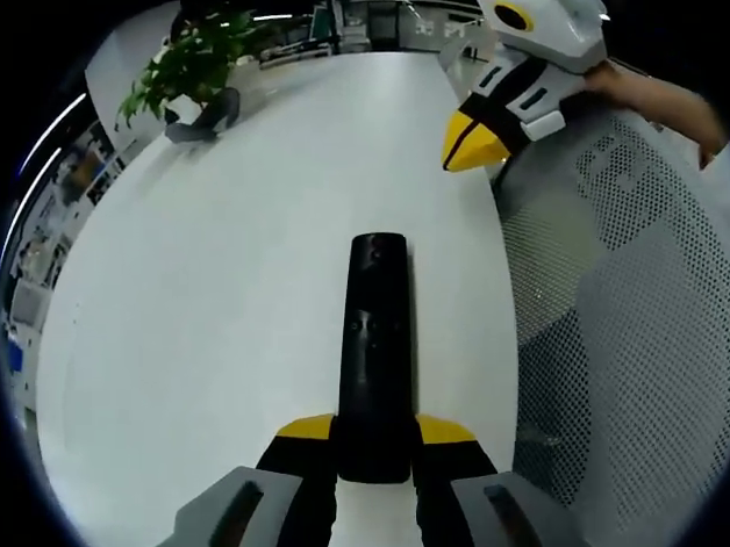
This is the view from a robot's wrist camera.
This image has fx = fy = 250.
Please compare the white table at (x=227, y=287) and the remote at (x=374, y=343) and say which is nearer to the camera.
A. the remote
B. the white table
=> A
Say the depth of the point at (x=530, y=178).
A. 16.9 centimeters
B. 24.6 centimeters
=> A
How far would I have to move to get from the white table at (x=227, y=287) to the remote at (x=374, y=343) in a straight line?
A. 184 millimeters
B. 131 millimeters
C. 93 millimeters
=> B
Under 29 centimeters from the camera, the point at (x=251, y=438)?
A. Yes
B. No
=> A
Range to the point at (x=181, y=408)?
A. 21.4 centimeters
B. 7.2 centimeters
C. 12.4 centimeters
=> C
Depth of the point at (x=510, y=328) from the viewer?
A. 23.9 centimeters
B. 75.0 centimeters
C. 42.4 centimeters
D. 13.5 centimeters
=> D
